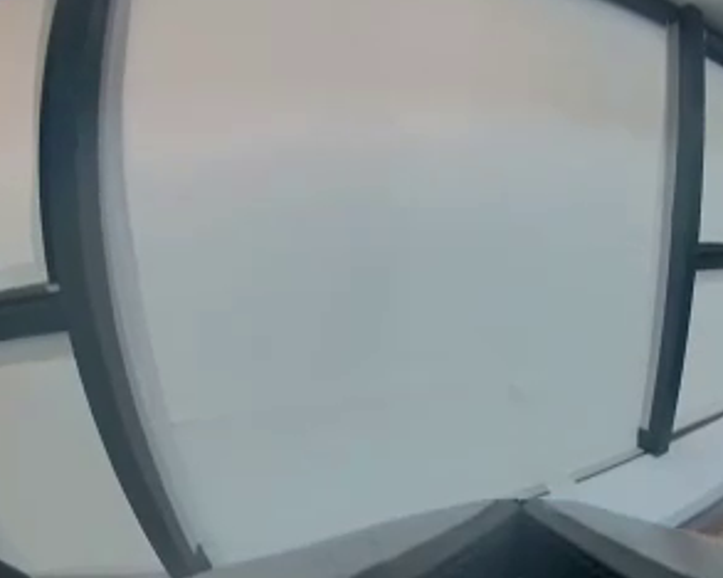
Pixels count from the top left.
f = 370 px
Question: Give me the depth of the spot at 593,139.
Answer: 0.937 metres

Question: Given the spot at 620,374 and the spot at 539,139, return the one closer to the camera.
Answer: The spot at 539,139

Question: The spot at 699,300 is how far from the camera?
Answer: 1.070 metres

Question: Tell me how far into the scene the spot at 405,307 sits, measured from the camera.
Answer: 0.968 metres

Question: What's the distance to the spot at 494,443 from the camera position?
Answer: 1.062 metres

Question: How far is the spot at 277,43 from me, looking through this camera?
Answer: 0.838 metres

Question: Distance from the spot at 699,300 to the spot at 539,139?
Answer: 0.988 metres

